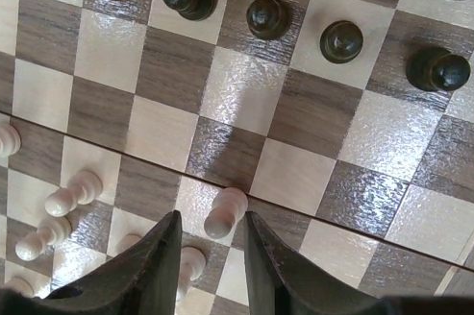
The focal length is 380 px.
[request] Would the dark pawn located at 435,70 need a longer hook than the pale pawn located at 1,142 to pull it in to the camera?
[reply] no
[request] If I'm looking into the lens and want the pale pawn located at 1,142 moved next to the dark pawn located at 435,70, do I move it to my right or left?
[reply] left
[request] Mirror this picture across its horizontal midline: is the pale pawn located at 1,142 now left or right of centre?
[reply] left
[request] Someone ordered these by distance from the lens, farthest first: the pale pawn located at 1,142, then the dark pawn located at 435,70. Is that correct or wrong?
[reply] correct
[request] Laying a cloth over one half of the frame, left or right, which half leaves the dark pawn located at 435,70 covered?
[reply] right
